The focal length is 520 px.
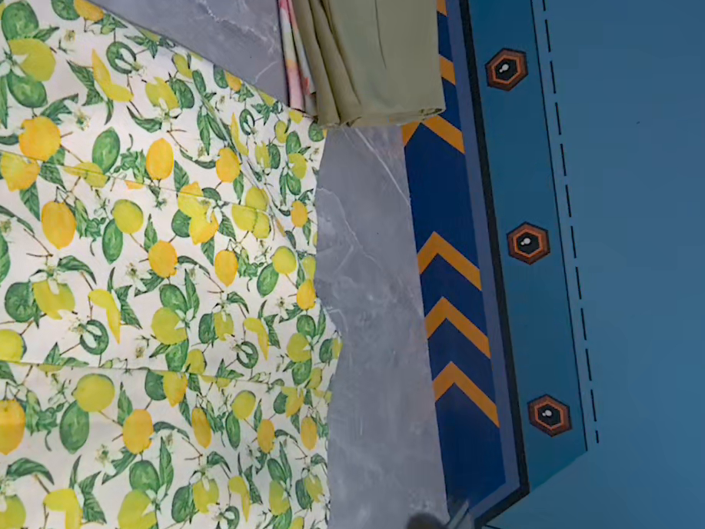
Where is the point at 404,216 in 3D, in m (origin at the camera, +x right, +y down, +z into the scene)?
(0.053, -0.055, 0.673)

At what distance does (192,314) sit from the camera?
0.33 metres

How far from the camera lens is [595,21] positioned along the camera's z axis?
0.66 metres

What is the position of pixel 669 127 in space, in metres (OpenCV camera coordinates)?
(0.303, -0.132, 0.649)

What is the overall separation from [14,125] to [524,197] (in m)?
0.60

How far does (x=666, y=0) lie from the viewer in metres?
0.64

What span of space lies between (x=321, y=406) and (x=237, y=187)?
0.660 ft

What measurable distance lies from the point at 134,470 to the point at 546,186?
577 millimetres

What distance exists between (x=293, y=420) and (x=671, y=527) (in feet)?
1.59

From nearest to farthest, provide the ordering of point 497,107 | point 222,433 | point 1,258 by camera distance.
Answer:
1. point 1,258
2. point 222,433
3. point 497,107

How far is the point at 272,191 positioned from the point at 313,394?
16.1cm

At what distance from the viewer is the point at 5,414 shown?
0.714 feet

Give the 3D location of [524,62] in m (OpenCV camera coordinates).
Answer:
(0.187, -0.223, 0.692)

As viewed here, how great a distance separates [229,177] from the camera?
35.2 centimetres

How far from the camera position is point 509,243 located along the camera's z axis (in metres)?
0.72

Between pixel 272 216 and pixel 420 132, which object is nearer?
pixel 272 216

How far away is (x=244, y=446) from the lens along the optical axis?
0.37 meters

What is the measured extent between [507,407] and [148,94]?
61.0cm

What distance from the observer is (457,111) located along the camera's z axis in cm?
73.0

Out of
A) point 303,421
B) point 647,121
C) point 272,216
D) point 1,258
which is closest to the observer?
point 1,258

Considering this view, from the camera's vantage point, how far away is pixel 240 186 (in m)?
0.36

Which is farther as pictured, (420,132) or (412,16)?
(420,132)

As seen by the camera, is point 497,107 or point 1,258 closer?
point 1,258
